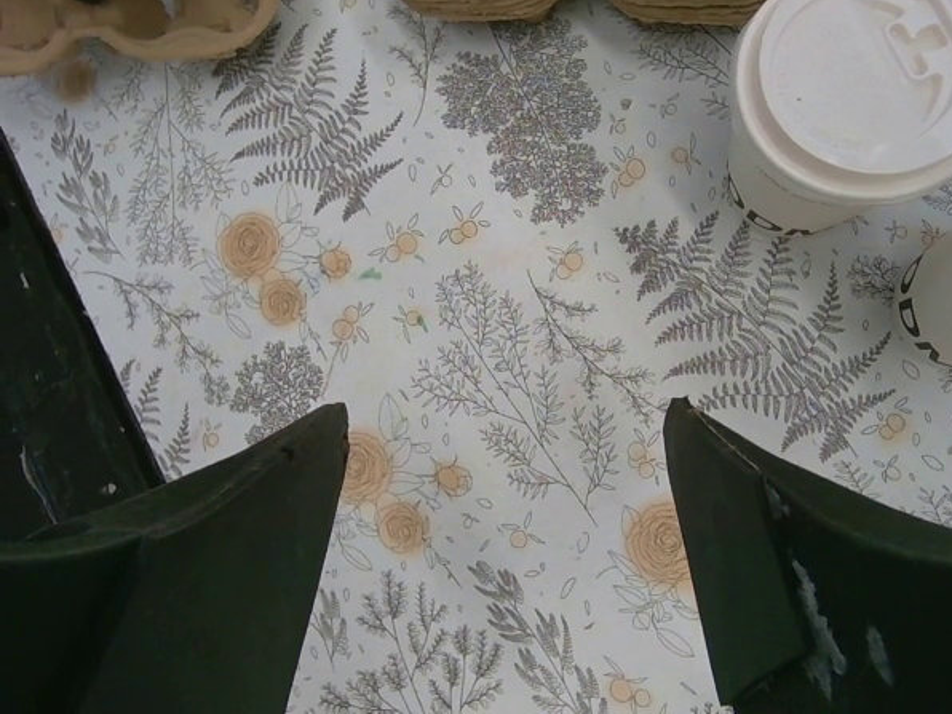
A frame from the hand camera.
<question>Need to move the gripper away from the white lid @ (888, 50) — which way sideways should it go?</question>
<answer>left</answer>
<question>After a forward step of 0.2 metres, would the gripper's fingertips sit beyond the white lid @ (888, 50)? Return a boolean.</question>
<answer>true</answer>
